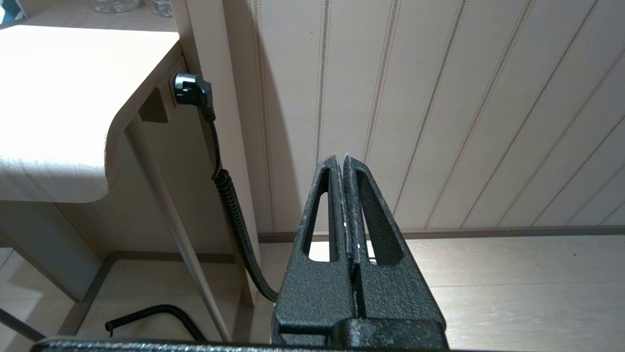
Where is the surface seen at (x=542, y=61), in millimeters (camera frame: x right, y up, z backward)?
(464, 230, -631)

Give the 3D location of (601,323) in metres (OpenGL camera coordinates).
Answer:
(0.809, -0.414, -0.880)

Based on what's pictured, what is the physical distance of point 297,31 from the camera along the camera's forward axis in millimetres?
574

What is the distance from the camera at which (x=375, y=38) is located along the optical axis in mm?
590

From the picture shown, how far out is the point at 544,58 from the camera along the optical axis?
2.054 ft

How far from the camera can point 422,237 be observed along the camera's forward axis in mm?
1049

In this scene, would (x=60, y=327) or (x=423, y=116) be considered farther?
(x=60, y=327)

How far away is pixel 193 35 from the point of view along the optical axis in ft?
1.187

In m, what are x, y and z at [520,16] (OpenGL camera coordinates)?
(0.377, 0.289, -0.568)

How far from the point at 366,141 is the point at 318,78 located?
208 millimetres

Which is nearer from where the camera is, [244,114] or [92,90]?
[92,90]

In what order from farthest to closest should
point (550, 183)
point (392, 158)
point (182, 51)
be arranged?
point (550, 183) > point (392, 158) > point (182, 51)

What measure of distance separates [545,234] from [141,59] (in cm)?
126.1

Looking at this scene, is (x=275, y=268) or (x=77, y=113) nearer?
(x=77, y=113)

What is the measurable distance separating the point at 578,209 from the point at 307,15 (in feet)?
3.408

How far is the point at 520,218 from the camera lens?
3.349 ft

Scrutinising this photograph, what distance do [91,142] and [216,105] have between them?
0.779 ft

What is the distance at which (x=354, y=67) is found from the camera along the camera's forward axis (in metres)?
0.629

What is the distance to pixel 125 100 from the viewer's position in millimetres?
263

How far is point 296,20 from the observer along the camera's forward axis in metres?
0.562

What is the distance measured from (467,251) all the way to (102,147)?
41.84 inches

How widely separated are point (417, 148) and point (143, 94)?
653mm

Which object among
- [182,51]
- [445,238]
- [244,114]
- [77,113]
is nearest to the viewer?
[77,113]
